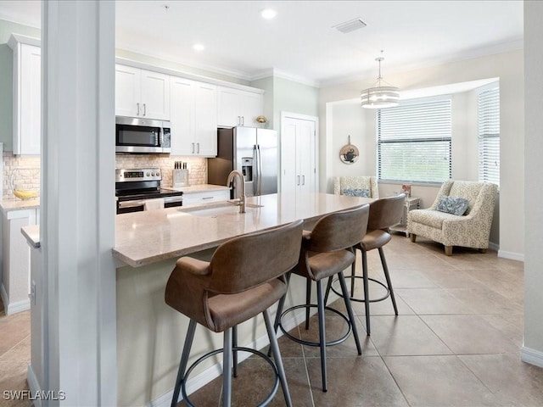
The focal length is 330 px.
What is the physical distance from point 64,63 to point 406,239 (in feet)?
17.8

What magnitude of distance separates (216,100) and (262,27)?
1417 millimetres

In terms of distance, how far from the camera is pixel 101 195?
135cm

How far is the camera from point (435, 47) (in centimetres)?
455

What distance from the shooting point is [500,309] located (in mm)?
2949

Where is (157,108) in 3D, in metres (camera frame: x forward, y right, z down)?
(4.29, -1.46, -1.21)

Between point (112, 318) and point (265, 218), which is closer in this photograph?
point (112, 318)

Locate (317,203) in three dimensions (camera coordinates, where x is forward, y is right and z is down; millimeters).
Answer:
(2771, 384, -4)

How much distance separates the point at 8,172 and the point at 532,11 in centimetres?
454

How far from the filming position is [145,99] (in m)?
4.15

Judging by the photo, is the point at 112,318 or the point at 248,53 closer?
the point at 112,318

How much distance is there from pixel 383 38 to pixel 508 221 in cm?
292

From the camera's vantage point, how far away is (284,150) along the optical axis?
575cm

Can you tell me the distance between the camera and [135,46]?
14.1ft

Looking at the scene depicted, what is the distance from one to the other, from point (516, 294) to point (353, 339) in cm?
198

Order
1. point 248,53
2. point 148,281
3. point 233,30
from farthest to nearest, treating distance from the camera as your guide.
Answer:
point 248,53, point 233,30, point 148,281

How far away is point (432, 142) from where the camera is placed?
19.8 feet

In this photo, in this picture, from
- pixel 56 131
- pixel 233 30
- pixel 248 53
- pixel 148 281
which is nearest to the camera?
pixel 56 131

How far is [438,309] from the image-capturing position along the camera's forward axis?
2945 millimetres

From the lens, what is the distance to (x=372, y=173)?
673 cm

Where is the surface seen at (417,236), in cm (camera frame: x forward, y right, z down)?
(559, 244, 55)

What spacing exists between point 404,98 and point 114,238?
6.03 m

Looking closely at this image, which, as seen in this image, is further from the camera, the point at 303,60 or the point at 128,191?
the point at 303,60
